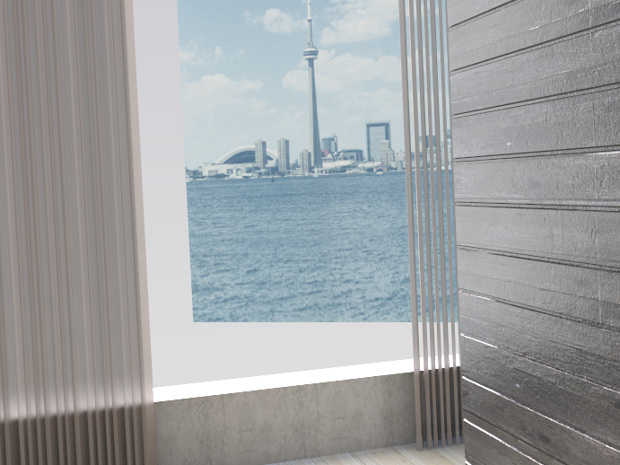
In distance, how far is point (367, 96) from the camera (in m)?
31.6

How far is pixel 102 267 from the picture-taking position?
251 centimetres

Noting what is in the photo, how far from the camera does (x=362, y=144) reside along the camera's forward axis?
31.7m

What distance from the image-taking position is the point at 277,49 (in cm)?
3219

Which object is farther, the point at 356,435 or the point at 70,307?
the point at 356,435

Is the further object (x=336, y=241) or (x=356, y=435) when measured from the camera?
(x=336, y=241)

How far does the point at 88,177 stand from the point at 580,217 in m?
1.48

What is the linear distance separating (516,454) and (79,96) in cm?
164

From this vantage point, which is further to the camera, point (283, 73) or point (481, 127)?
point (283, 73)

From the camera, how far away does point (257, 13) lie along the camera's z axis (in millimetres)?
32266

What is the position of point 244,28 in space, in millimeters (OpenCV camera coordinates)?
(-2697, -8408, 32445)

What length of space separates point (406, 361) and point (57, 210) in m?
1.43

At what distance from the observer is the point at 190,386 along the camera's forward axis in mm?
2825

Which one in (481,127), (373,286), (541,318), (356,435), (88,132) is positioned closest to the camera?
(541,318)

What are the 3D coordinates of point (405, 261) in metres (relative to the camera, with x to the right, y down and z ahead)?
(3.76, 1.15, 31.71)

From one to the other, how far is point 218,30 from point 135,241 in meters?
31.5

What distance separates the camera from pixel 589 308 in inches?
69.6

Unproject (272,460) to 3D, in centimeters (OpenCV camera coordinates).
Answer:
(-13, 79, 277)

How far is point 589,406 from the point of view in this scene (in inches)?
70.7

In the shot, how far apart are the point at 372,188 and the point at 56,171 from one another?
29553 mm

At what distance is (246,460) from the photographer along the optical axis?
108 inches

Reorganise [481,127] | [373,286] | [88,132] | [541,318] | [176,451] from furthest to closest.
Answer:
[373,286]
[176,451]
[88,132]
[481,127]
[541,318]

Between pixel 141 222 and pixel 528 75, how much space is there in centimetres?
129
